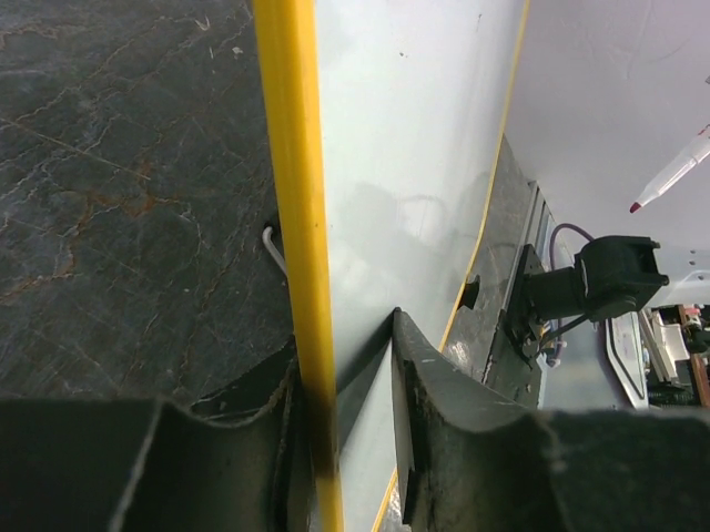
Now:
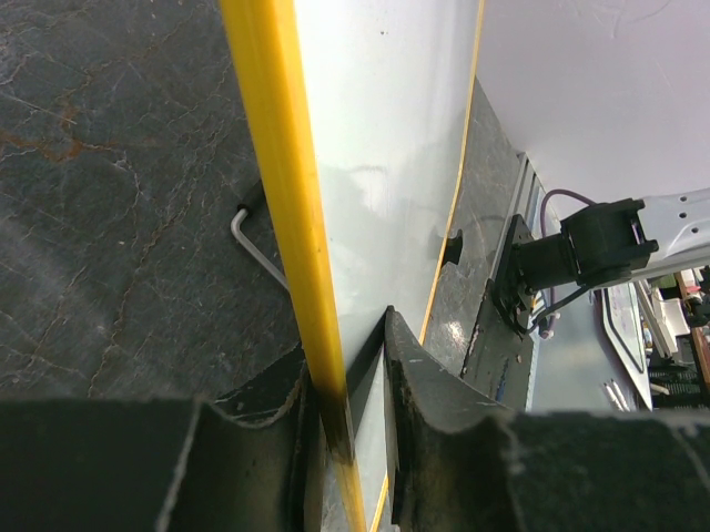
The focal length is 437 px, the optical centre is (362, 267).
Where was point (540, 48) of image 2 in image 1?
[555, 83]
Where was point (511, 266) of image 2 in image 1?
[523, 296]
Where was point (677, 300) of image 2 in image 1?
[677, 326]
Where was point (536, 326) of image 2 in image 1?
[543, 353]
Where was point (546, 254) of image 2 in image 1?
[556, 285]
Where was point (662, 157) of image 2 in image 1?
[670, 192]
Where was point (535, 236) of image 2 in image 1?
[545, 266]
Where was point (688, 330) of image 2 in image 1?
[687, 356]
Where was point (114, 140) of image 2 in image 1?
[181, 192]
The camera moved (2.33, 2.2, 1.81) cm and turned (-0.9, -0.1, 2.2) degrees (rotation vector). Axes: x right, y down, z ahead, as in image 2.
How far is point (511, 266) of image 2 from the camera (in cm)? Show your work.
In image 1: (523, 296)
Lens distortion: small
Without the rotation = (523, 296) rotated by (0.9, 0.1, -2.2) degrees = (525, 283)
Shift in y = 283 - 266 = 17 px
Pixels from centre = 283 - 267 = 16 px
Depth = (focal length * move down - pixels from centre * move ahead) / shift = (437 * 2.2 - 16 * 1.81) / 17 = (961.4 - 28.96) / 17 = 932.44 / 17 = 54.8 cm
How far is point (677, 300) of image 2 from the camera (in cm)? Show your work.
In image 1: (677, 326)
Lens distortion: small
Without the rotation = (677, 326) rotated by (0.9, 0.1, -2.2) degrees = (679, 307)
Shift in y = 307 - 300 = 7 px, too small to triangulate
Estimated depth: about 139.0 cm
